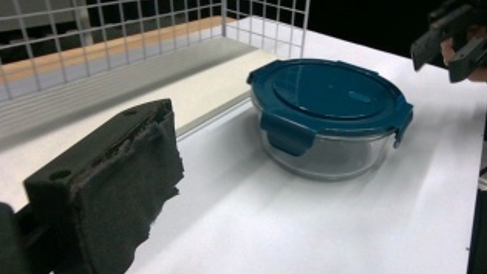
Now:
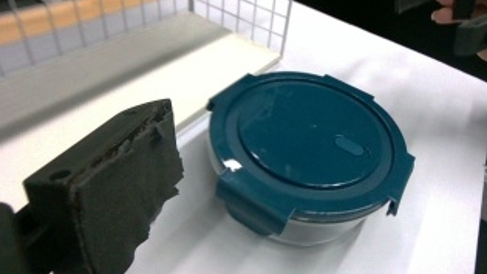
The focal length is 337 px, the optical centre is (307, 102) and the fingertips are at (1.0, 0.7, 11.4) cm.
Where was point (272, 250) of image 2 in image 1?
[304, 183]
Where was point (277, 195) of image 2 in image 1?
[307, 120]
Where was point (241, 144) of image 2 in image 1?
[277, 96]
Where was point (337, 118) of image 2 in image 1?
[349, 83]
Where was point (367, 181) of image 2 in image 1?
[375, 117]
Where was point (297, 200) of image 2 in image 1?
[322, 123]
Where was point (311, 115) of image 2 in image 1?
[328, 81]
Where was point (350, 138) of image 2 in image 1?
[360, 93]
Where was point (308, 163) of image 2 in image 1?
[328, 105]
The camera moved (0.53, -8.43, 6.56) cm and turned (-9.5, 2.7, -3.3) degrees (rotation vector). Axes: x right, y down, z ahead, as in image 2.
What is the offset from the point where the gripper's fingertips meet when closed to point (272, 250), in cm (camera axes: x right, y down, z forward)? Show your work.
Match in image 1: (304, 183)
Lens distortion: small
Corrected for the turn = (304, 183) rotated by (9.5, -2.7, 3.3) degrees = (285, 125)
Disparity in y = 125 - 250 = -125 px
Pixels from centre = 125 - 102 = 23 px
Depth = (focal length * move down - pixels from centre * move ahead) / disparity = (337 * (-8.43) - 23 * 6.56) / (-125) = (-2840.91 - 150.88) / (-125) = -2991.79 / (-125) = 23.9 cm
Right of the camera = (x - centre x) * depth / focal length = (272 - 307) * 23.9 / 337 = -2.5 cm
Down from the camera = (y - centre y) * depth / focal length = (250 - 102) * 23.9 / 337 = 10.5 cm
From the fingertips = (right, down, depth) - fingertips = (-2.5, 10.5, 23.9) - (1.0, 0.7, 11.4) = (-3.5, 9.8, 12.5) cm
If I closed now, would that point be between the fingertips? no
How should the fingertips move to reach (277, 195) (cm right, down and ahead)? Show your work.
Match in image 1: (307, 120)
Lens distortion: small
Corrected for the turn = (307, 120) rotated by (9.5, -2.7, 3.3) degrees = (292, 63)
Disparity in y = 63 - 195 = -132 px
Pixels from centre = 63 - 102 = -39 px
Depth = (focal length * move down - pixels from centre * move ahead) / disparity = (337 * (-8.43) - (-39) * 6.56) / (-132) = (-2840.91 - (-255.84)) / (-132) = -2585.07 / (-132) = 19.6 cm
Right of the camera = (x - centre x) * depth / focal length = (277 - 307) * 19.6 / 337 = -1.7 cm
Down from the camera = (y - centre y) * depth / focal length = (195 - 102) * 19.6 / 337 = 5.4 cm
From the fingertips = (right, down, depth) - fingertips = (-1.7, 5.4, 19.6) - (1.0, 0.7, 11.4) = (-2.7, 4.7, 8.2) cm
If I closed now, would that point be between the fingertips? no
